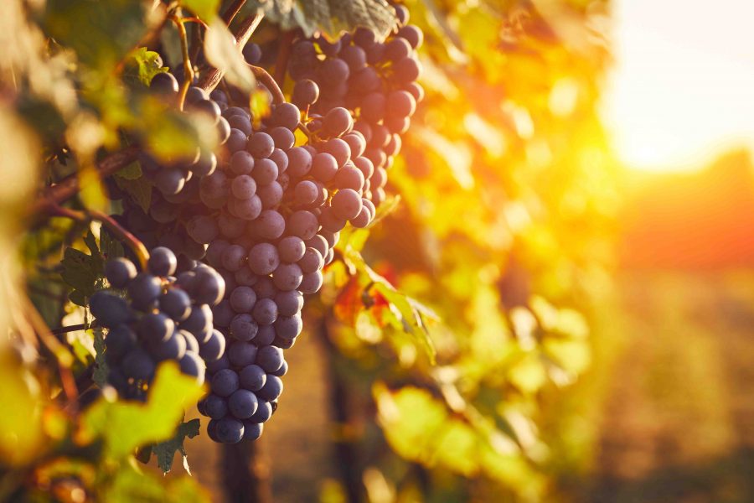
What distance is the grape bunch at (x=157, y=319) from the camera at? 0.386 metres
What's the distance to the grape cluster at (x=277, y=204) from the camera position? 0.460 metres
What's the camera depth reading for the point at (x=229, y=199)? 0.450 metres
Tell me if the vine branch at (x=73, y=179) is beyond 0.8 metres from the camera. No
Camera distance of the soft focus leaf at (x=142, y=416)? 0.362 metres
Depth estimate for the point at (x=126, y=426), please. 0.365 metres
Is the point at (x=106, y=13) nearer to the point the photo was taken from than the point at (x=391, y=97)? Yes
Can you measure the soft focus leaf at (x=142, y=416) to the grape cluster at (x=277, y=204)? 0.140 metres
